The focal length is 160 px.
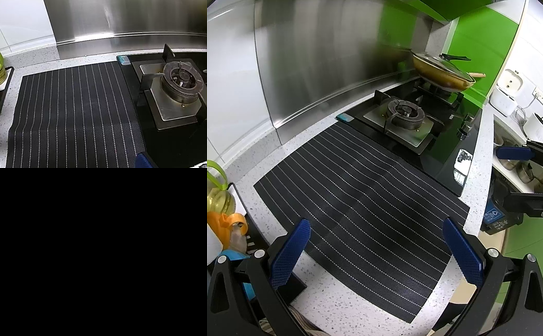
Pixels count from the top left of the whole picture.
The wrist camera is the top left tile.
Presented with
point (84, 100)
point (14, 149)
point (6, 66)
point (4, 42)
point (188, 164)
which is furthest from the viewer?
point (6, 66)

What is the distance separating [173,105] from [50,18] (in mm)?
395

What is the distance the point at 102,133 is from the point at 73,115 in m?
0.081

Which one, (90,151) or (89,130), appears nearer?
(90,151)

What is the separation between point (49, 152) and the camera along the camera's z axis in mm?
301

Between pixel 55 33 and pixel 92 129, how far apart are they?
0.304 m

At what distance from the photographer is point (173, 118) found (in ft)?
1.122

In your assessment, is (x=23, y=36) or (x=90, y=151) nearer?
(x=90, y=151)

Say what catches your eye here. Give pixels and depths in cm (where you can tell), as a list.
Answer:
- black mat (73, 143): 31.6 cm
- black tray (2, 96): 41.5 cm
- black glass hob (198, 143)

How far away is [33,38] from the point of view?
1.503 feet

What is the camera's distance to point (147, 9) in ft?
1.483

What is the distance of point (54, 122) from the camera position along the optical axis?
0.351m

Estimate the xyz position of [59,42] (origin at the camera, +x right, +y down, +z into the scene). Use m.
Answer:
(-0.132, -0.131, 0.483)

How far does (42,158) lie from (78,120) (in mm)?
116

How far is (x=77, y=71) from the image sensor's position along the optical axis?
1.549ft

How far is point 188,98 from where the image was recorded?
354 millimetres

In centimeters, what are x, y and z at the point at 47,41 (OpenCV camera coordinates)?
(-16.8, -13.6, 47.5)

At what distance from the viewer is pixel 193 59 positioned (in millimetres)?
504
